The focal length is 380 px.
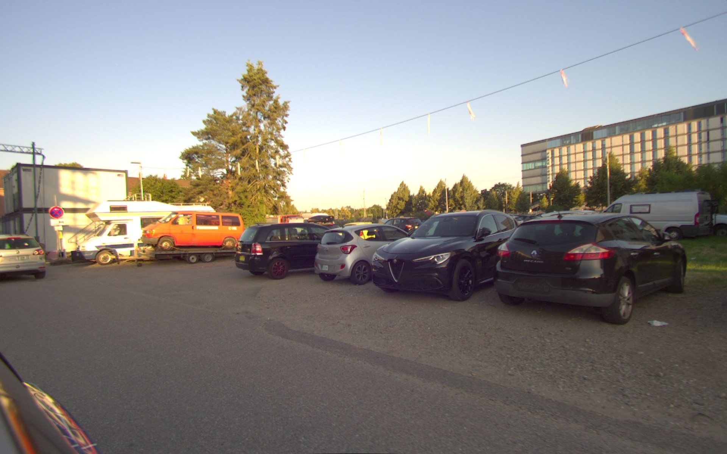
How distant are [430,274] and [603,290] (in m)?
2.46

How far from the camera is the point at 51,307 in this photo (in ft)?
25.5

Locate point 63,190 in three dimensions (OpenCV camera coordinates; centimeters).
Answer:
(-1928, -221, 2472)

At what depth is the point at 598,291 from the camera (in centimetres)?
472

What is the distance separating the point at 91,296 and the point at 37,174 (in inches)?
804

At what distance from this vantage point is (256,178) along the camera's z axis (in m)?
45.6

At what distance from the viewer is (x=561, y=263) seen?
5.04m

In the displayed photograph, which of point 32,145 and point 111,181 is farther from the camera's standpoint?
point 111,181

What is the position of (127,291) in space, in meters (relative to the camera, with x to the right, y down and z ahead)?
(-6.01, 1.68, 9.87)

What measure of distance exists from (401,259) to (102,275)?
12.6 meters

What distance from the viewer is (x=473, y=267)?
686 cm

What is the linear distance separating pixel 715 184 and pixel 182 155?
52.1 metres

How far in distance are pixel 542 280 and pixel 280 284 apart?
270 inches

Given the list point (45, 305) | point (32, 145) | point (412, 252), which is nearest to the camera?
point (412, 252)

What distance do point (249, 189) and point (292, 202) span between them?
534cm

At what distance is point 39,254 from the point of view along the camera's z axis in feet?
41.3

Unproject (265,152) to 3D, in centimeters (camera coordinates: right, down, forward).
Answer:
(-1045, -811, 4287)

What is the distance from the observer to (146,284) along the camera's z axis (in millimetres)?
11257

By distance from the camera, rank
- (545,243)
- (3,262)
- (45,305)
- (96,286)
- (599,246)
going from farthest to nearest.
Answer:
(3,262), (96,286), (45,305), (545,243), (599,246)

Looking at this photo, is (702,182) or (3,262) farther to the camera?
(702,182)

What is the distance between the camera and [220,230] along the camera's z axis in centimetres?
1874

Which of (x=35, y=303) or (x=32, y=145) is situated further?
(x=32, y=145)

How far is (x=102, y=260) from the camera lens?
17.8m
